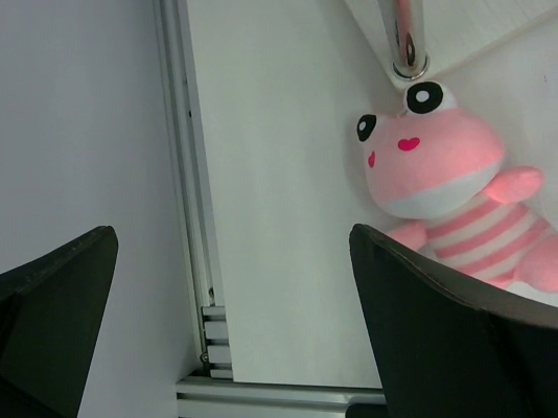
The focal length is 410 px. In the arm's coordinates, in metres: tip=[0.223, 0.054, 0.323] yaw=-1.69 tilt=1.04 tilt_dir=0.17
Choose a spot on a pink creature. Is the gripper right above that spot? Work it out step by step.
Pink creature: at (434, 157)
Where the gripper would land: (366, 229)
Gap right in the picture ≈ 0.067 m
Gap up in the picture ≈ 0.056 m
Picture right, in the arm's axes = (cos(yaw), sin(yaw)) = (cos(-1.69), sin(-1.69)) = (-0.119, -0.993)
Picture up, in the arm's axes = (-sin(yaw), cos(yaw)) = (0.993, -0.119)
Move = gap right · picture right + gap up · picture up = 0.067 · (-0.119, -0.993) + 0.056 · (0.993, -0.119) = (0.048, -0.073) m
Goal = tip + move = (0.223, 0.054) + (0.048, -0.073) = (0.271, -0.019) m
Length of the move = √(0.048² + (-0.073)²) = 0.087 m
Lined up (within 0.02 m)? 0.087 ≥ 0.02, so no
